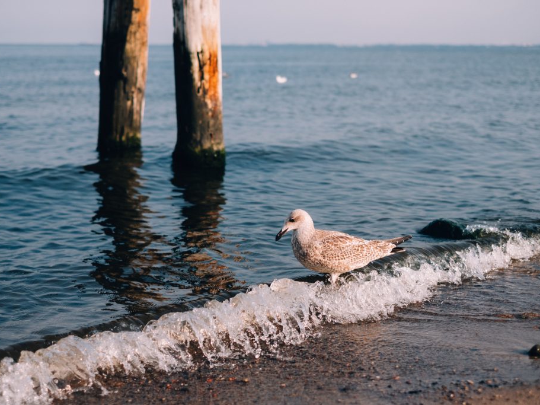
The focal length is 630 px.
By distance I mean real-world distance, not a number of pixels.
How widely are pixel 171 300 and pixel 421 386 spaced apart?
2967 millimetres

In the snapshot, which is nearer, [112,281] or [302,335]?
[302,335]

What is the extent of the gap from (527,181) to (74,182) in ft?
30.5

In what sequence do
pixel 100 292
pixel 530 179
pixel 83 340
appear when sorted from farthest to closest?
pixel 530 179 > pixel 100 292 > pixel 83 340

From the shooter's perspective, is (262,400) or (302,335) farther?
(302,335)

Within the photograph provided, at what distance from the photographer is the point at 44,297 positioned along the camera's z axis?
688cm

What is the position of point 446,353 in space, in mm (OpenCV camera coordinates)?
(1509, 1291, 5407)

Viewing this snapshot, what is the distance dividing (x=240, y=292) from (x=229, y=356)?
1406 mm

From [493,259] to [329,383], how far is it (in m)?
3.99

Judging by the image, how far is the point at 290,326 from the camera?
19.9ft

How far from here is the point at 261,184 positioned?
13.2m

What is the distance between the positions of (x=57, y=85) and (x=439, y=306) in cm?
4036

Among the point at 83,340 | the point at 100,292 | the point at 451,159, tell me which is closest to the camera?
the point at 83,340

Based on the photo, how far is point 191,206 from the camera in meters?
11.2

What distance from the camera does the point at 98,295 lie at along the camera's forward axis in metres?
6.99

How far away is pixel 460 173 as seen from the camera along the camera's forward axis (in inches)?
561

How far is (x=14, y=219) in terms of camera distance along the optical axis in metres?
10.3

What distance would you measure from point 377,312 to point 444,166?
943 centimetres

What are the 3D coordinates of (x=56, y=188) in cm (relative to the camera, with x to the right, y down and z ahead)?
(-420, -28, 1246)

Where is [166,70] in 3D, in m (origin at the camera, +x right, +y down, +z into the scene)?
(-11.35, -14.40, 69.30)

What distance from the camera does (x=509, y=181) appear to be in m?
13.2

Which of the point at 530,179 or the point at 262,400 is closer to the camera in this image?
the point at 262,400

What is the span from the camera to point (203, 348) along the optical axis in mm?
5655
